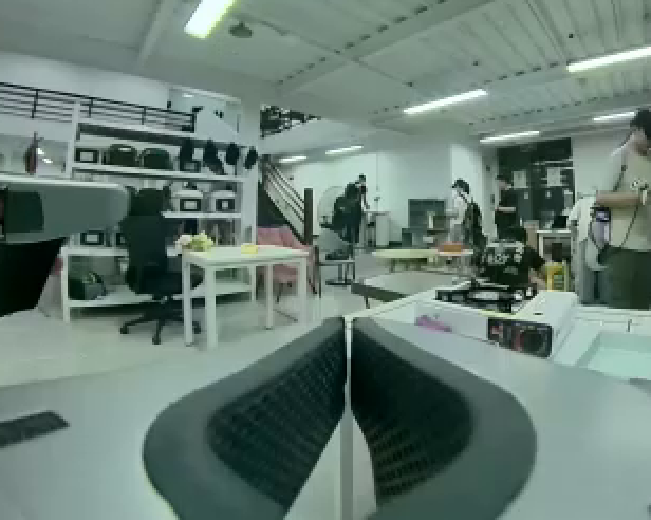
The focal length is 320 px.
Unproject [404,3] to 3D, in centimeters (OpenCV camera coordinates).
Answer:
(68.8, -221.2, 211.3)

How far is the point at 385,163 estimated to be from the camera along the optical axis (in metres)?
5.209

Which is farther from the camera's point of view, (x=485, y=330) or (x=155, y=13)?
(x=155, y=13)

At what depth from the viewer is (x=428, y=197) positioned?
492.5cm

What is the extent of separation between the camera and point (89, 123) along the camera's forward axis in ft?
8.553

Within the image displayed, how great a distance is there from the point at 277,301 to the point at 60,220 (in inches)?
152.91

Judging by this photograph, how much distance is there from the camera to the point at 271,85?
409.5 centimetres

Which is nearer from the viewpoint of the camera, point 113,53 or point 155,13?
point 155,13

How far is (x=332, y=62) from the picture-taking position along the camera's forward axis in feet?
10.567

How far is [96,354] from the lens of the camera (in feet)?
7.453

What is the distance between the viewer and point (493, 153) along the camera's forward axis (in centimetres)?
481.7

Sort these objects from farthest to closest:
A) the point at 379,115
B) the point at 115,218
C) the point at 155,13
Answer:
the point at 379,115
the point at 155,13
the point at 115,218

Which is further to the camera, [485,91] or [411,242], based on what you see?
[411,242]

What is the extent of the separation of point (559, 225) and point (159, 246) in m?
4.882

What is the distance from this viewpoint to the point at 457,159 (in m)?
4.617

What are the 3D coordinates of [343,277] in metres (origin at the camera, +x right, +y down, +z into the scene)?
(0.265, 0.272, 4.847)

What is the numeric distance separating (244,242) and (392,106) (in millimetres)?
3309

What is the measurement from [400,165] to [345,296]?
2.415 m

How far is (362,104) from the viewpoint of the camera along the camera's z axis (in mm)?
4888

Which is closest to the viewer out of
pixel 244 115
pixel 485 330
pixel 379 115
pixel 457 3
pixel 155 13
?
pixel 485 330

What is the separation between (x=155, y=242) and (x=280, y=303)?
1634mm

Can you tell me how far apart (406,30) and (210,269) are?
2.672 metres

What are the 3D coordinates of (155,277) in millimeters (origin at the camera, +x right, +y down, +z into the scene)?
(-1484, 214, 2720)
